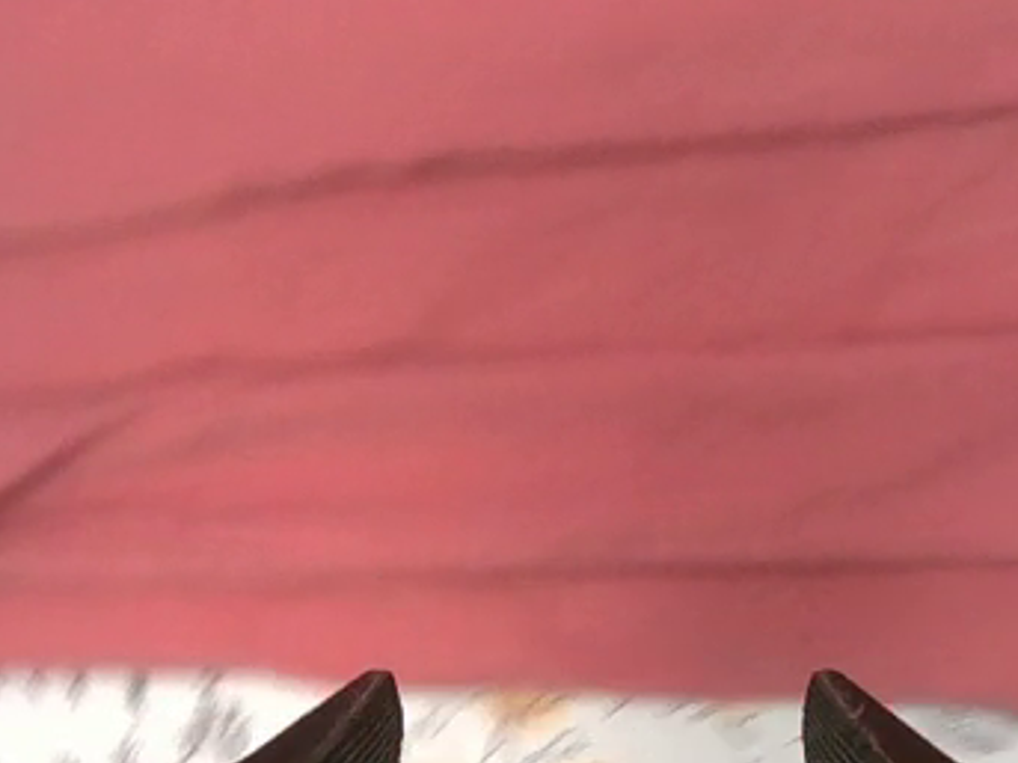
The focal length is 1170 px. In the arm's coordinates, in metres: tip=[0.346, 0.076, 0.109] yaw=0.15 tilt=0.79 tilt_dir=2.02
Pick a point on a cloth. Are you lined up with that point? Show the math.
Cloth: at (960, 262)
Going straight down, the gripper lands at: (740, 584)
Gap right in the picture ≈ 0.042 m
Gap up in the picture ≈ 0.063 m
Picture right, in the arm's axes = (cos(yaw), sin(yaw)) = (cos(0.15), sin(0.15)) = (0.989, 0.149)
Picture up, in the arm's axes = (-sin(yaw), cos(yaw)) = (-0.149, 0.989)
Move = gap right * picture right + gap up * picture up = 0.042 * (0.989, 0.149) + 0.063 * (-0.149, 0.989) = (0.032, 0.069) m
Goal = tip + move = (0.346, 0.076) + (0.032, 0.069) = (0.378, 0.145) m
Length of the move = sqrt(0.032^2 + 0.069^2) = 0.076 m
Lined up (within 0.02 m)? 0.076 >= 0.02, so no
